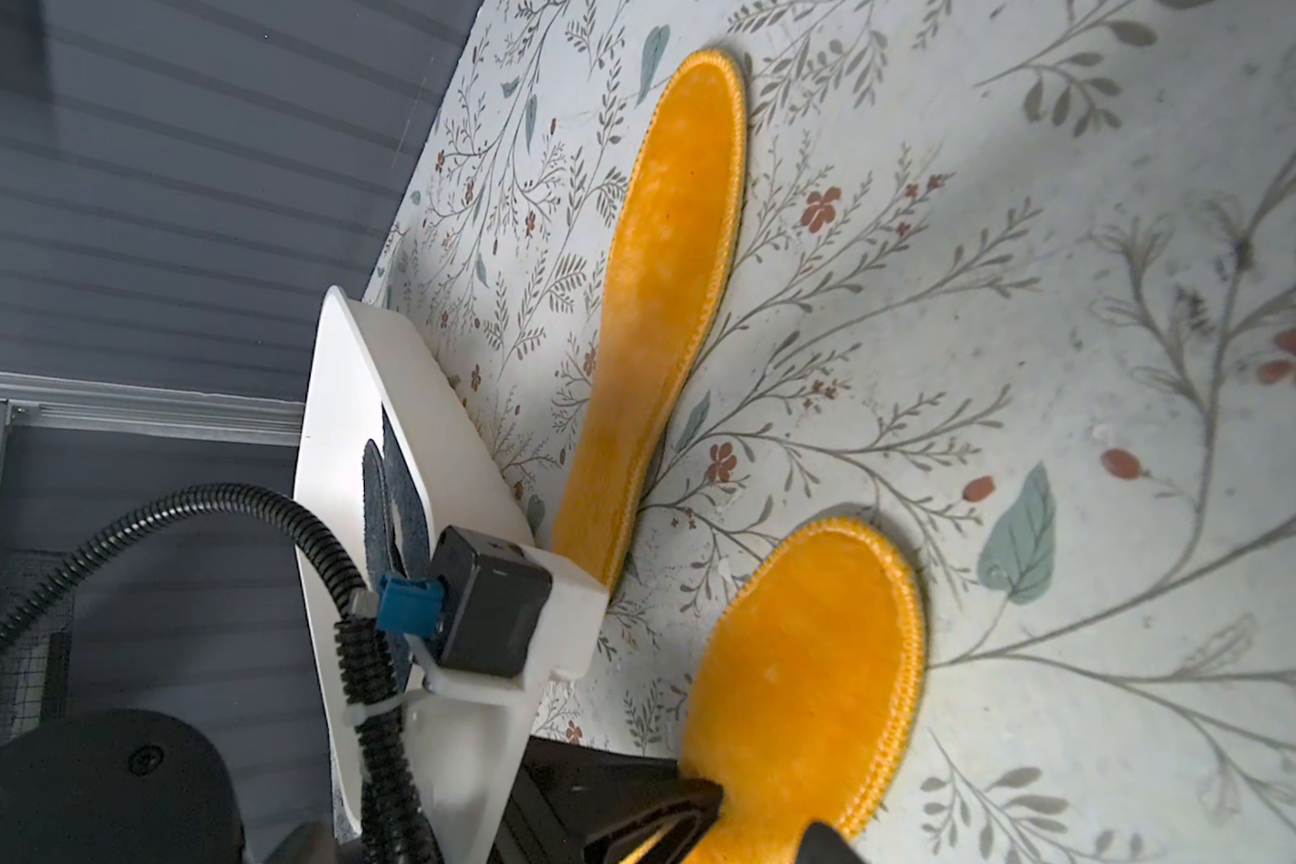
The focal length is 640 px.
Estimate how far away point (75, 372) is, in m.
0.775
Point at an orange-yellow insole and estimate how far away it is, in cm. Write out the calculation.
Location: (815, 658)
Edges: (685, 771), (862, 827)
Span in pixels = sqrt((862 - 685)^2 + (827 - 771)^2) = 186 px
Real span: about 6.5 cm
Depth = focal length * real span / span in pixels = 640 * 6.5 / 186 = 22.4 cm
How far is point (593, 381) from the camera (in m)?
0.333
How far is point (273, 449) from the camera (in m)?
0.954
